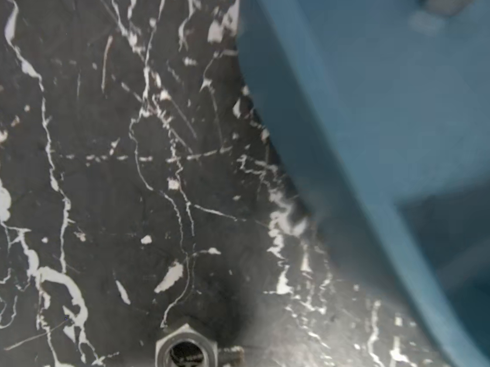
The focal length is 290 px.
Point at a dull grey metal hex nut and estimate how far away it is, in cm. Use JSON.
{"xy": [187, 350], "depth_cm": 12.1}
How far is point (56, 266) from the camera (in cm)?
11.9
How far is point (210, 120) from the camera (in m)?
0.119
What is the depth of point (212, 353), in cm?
11.2
